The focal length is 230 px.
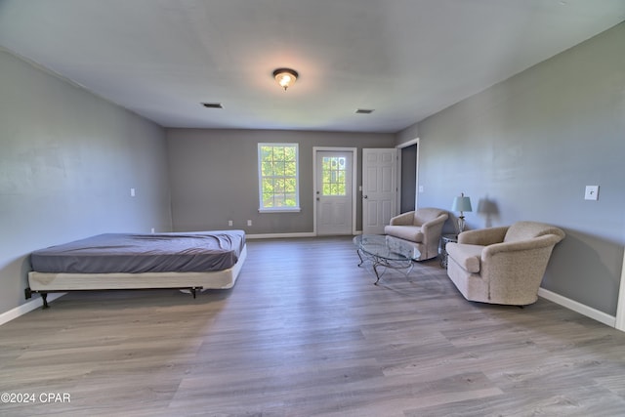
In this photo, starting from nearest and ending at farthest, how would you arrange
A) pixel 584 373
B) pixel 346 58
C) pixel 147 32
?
1. pixel 584 373
2. pixel 147 32
3. pixel 346 58

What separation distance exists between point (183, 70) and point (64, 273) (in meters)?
2.31

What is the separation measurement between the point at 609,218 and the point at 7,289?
16.9ft

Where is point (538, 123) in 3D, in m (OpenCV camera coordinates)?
(2.36, -0.89, 2.45)

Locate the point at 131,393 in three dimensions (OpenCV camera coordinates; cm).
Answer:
(-104, 106, 134)

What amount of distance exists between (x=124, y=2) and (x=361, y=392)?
287 centimetres

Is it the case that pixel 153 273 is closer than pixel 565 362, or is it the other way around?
pixel 565 362

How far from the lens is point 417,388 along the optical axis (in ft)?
4.49

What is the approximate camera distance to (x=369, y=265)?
11.1 feet

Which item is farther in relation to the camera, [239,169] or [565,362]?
[239,169]

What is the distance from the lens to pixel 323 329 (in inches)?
75.9

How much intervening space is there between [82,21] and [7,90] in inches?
43.1

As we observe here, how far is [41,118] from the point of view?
2.35 m

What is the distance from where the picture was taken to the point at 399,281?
2.86 meters

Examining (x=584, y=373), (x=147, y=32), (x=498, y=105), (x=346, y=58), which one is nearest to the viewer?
(x=584, y=373)

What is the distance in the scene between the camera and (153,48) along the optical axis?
2.06m

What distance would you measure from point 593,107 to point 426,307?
2264 millimetres

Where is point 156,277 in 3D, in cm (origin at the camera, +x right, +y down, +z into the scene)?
(-157, 70, 236)

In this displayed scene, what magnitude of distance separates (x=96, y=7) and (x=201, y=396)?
2.58m

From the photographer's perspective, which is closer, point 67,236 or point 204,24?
point 204,24

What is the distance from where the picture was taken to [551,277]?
2389 millimetres

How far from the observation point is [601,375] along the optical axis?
56.9 inches

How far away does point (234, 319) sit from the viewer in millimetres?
2082
